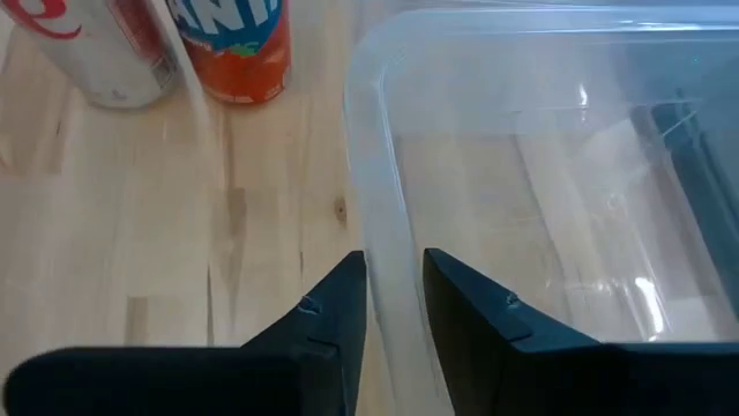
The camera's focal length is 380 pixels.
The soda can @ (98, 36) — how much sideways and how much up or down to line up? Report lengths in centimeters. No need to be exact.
15 to the left; 7 up
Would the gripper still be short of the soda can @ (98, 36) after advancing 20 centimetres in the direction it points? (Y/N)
N
